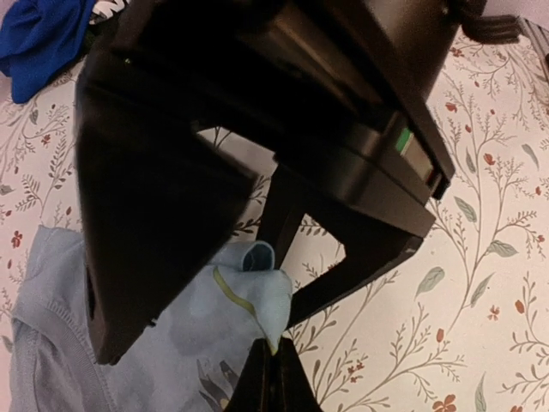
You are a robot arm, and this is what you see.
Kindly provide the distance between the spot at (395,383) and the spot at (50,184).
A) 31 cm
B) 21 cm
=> A
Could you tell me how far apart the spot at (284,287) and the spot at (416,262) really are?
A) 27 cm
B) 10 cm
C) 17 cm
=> B
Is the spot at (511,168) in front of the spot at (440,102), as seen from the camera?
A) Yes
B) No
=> A
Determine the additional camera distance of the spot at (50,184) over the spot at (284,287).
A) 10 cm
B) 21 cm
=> A
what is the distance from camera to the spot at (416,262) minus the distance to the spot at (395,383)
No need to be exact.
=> 3 cm.
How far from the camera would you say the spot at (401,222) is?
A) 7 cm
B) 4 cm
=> A
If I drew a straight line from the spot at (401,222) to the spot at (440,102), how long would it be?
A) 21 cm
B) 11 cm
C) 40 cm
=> A
